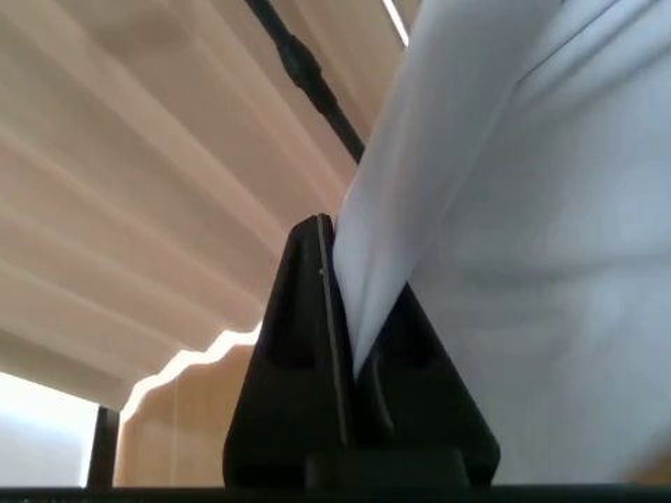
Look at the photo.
Seen from the camera, which is farther off, the spot at pixel (287, 123) or the spot at pixel (162, 432)?

spot at pixel (162, 432)

Compare the depth of the spot at pixel (171, 383) and the spot at pixel (10, 214). Which is farther?

spot at pixel (171, 383)

Which is further into the scene, the spot at pixel (225, 390) or the spot at pixel (0, 161)?

spot at pixel (225, 390)

Work out how far the spot at pixel (169, 316) is from the camera's viewpoint. In m, please.

1.29

